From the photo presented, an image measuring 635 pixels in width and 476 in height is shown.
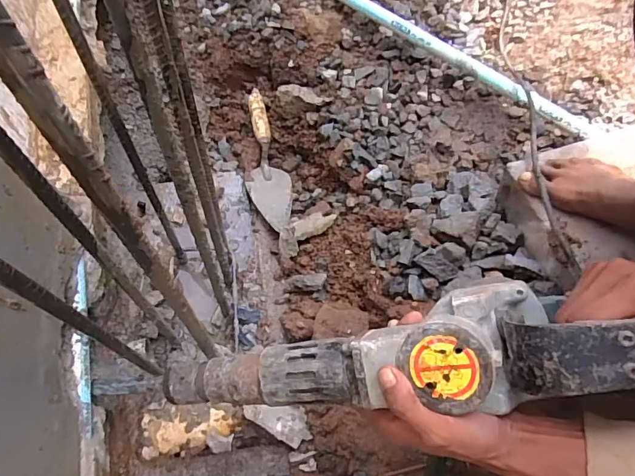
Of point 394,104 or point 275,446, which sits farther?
point 394,104

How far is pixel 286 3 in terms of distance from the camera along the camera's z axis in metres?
0.92

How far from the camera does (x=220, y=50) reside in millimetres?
950

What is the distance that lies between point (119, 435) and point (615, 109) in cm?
93.5

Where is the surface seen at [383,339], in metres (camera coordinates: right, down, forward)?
(0.051, 0.079, 0.353)

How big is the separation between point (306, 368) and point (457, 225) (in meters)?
0.41

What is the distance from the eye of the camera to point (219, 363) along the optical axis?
1.407 ft

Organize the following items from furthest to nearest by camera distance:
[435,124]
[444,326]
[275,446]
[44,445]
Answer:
[435,124]
[275,446]
[44,445]
[444,326]

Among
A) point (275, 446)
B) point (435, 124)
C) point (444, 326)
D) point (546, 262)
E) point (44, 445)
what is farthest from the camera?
point (435, 124)

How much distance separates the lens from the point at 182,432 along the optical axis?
1.957ft

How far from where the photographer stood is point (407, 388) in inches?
13.17

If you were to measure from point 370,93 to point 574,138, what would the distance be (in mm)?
365

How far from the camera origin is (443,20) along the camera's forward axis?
2.969 ft

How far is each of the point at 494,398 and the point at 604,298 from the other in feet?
0.35

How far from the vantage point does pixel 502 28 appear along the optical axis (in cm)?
88.8

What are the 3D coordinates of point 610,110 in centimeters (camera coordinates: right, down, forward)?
(51.7, -22.6, 81.9)

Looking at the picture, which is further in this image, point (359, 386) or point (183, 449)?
point (183, 449)

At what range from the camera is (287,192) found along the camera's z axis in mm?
884

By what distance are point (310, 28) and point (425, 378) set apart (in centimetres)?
75.4

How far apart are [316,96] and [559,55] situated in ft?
1.49

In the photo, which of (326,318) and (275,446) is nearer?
(275,446)

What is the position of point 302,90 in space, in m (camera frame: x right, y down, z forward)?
(-0.028, -0.278, 0.857)

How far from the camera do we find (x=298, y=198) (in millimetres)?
886
